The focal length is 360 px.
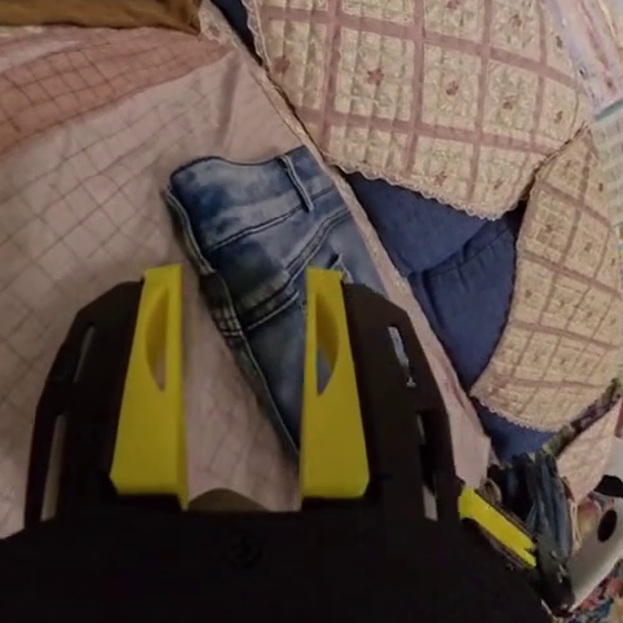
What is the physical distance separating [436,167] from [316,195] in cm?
42.7

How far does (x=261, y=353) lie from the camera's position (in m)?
0.296

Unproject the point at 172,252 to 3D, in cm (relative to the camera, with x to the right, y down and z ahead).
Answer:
(-11.0, -4.6, 27.3)

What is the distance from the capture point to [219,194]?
29.3 cm

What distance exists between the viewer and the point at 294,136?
0.623 meters

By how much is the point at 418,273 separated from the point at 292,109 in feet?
1.991

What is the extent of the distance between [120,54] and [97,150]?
0.505ft

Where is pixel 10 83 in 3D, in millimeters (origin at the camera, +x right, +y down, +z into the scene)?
(-217, -166, 170)

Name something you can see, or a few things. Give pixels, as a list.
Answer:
- jeans (255, 246)

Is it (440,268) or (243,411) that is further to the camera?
(440,268)

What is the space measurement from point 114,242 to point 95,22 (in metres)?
0.276

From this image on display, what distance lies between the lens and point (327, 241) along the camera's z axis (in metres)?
0.508

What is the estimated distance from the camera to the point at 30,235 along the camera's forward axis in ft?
0.558

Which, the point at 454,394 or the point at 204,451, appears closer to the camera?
the point at 204,451

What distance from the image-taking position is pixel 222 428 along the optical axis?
26.9cm

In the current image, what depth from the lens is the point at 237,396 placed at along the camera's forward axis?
293 millimetres

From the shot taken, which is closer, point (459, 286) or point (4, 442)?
point (4, 442)

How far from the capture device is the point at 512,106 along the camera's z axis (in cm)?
75.0
